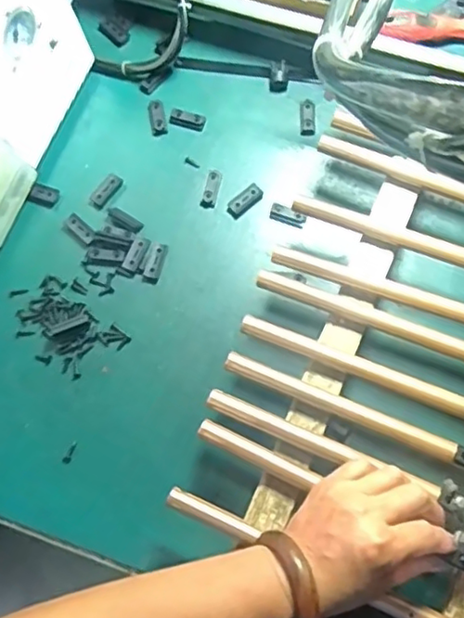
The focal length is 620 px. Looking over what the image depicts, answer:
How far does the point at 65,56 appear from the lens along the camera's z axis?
0.598 meters

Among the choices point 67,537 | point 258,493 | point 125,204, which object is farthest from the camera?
point 125,204

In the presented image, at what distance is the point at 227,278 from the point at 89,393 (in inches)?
6.63

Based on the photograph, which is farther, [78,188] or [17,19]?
[78,188]

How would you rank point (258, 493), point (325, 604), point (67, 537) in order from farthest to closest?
point (67, 537)
point (258, 493)
point (325, 604)

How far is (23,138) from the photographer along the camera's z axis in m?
0.576

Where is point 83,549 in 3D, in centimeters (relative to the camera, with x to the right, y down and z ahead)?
(-12.9, 21.0, 54.2)

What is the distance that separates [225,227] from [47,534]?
324 millimetres

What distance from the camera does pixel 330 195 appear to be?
608 mm

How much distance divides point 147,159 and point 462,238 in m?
0.323

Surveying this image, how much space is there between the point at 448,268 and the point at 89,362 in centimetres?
35.2

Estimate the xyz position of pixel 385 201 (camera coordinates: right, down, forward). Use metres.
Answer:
(0.137, -0.096, 0.547)

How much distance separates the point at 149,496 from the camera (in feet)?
1.803

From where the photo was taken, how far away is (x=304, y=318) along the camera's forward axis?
0.585 m

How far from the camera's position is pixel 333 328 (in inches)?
20.57

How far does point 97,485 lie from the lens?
0.560m

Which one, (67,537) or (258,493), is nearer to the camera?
(258,493)

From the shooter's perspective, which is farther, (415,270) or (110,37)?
(110,37)

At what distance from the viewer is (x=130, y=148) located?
25.08 inches

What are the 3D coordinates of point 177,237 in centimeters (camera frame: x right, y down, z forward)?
(-5.3, -7.0, 60.6)

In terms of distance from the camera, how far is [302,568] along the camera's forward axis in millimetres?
408

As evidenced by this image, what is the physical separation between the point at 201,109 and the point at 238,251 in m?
0.159

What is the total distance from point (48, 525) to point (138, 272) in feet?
0.798
